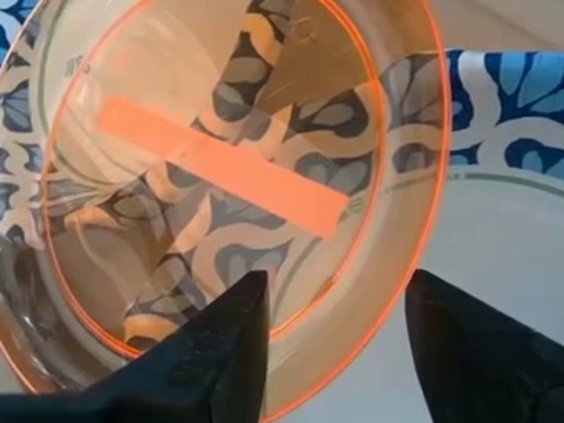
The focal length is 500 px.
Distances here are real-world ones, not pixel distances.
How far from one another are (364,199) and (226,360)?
80 mm

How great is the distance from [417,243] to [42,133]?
0.127 meters

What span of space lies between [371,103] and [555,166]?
0.166ft

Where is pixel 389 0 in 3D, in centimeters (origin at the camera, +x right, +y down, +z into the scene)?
(2.9, -5.7, 13.4)

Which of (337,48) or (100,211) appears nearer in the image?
(337,48)

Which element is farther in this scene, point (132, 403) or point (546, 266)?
point (546, 266)

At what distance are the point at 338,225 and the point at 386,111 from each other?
0.111ft

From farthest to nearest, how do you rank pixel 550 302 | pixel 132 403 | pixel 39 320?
pixel 39 320
pixel 550 302
pixel 132 403

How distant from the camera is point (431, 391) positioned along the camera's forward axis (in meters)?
0.093

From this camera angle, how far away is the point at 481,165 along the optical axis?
138 mm

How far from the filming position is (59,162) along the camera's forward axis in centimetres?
16.7

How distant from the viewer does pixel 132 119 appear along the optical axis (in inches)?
6.39

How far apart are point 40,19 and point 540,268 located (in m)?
0.174

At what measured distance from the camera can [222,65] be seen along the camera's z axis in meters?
0.154

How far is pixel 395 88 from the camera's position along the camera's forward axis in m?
0.131

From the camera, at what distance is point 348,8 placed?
13.9 centimetres

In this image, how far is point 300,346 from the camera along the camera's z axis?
5.23 inches

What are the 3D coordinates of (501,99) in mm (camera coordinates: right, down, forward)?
(53, -27, 119)

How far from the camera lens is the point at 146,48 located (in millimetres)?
162

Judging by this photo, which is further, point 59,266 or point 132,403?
point 59,266

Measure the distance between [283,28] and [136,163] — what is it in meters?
0.063

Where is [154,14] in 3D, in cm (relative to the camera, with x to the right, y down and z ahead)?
(-4.1, -6.3, 16.0)

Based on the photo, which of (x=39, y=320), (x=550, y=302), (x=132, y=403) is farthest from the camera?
(x=39, y=320)
